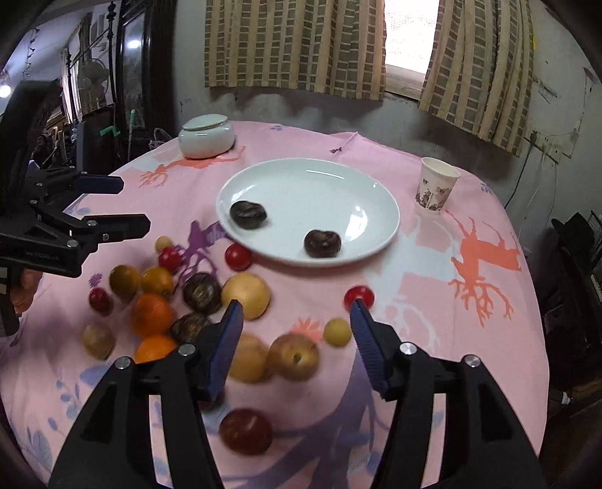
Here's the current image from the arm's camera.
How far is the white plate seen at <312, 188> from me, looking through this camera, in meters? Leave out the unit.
0.380
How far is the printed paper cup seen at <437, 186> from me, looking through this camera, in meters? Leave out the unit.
0.312
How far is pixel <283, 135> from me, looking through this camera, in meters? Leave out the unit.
0.561
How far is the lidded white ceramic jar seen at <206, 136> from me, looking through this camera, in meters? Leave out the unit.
0.438
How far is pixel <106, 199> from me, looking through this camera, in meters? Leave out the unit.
0.344
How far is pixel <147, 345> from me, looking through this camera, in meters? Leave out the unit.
0.147
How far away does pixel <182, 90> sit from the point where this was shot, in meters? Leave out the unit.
1.121
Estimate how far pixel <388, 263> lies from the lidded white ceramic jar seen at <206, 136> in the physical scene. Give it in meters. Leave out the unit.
0.439
